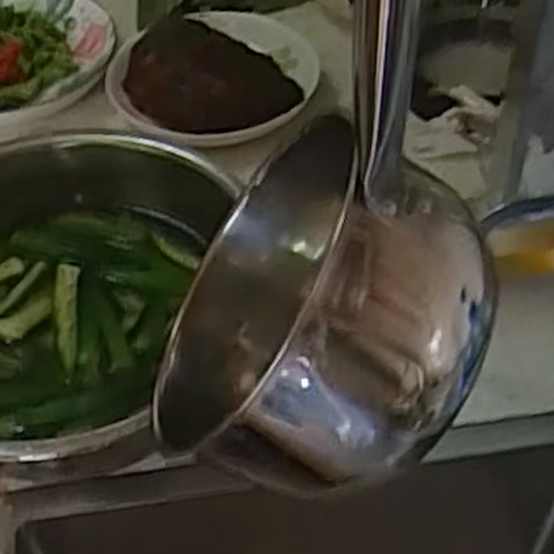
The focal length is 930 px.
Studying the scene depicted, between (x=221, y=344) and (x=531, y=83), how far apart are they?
9.01 inches

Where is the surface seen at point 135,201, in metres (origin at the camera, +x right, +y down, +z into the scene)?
(-0.101, -0.054, 0.663)

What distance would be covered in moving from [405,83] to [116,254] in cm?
36.3

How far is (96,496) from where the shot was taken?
1.822 ft

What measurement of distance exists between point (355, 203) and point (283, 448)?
0.312ft

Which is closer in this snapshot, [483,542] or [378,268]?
[378,268]

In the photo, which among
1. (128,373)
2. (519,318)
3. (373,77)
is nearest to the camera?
(373,77)

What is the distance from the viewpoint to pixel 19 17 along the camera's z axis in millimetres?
848

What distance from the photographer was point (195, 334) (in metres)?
0.471

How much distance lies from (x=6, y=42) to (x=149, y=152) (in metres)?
0.246

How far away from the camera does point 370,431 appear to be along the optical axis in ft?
1.175

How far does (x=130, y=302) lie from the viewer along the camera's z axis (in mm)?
608

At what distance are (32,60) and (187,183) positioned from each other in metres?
0.241

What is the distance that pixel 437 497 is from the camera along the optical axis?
2.180 feet

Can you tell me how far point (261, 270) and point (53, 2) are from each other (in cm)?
49.2

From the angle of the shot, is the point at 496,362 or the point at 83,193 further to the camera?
the point at 83,193

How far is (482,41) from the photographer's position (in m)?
0.763

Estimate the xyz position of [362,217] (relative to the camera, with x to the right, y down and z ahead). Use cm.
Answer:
(3.0, -2.1, 33.0)

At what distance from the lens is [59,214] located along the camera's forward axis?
0.667m

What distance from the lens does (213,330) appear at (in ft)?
1.547

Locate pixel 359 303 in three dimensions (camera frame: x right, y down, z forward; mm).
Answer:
(30, 10, 345)

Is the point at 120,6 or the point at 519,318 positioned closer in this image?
the point at 519,318

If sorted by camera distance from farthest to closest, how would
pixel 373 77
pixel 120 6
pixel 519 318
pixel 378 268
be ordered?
pixel 120 6 > pixel 519 318 > pixel 378 268 > pixel 373 77
